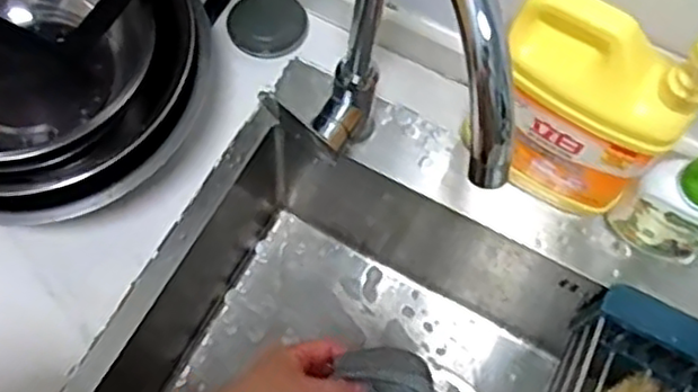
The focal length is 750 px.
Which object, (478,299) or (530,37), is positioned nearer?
(530,37)

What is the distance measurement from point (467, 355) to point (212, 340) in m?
0.294

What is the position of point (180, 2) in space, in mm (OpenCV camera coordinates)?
(-148, -170, 639)

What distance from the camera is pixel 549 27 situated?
22.50 inches

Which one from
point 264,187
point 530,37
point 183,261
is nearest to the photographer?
point 530,37

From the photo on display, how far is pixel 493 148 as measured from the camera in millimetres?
421

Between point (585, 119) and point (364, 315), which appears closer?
point (585, 119)

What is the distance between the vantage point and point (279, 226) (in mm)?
906

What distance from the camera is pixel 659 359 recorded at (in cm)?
74.7

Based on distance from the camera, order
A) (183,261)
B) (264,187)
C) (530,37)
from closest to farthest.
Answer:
(530,37)
(183,261)
(264,187)

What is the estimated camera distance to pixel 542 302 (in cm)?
85.8

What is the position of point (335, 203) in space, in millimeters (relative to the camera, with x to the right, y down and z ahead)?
(-19, 9, 916)

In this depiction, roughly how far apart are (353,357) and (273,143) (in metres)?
0.268

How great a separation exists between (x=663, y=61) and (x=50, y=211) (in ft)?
1.548

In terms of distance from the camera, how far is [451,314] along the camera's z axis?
2.966 feet

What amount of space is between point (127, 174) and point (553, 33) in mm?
346

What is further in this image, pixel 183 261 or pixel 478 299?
pixel 478 299

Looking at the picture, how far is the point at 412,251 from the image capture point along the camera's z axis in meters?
0.905

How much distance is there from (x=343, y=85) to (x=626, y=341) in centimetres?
36.4

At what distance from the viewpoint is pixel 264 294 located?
86.7 centimetres

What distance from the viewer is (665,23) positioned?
0.727 meters

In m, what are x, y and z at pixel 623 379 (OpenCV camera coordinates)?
(0.258, 0.175, 0.754)

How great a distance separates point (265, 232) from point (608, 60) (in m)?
0.464
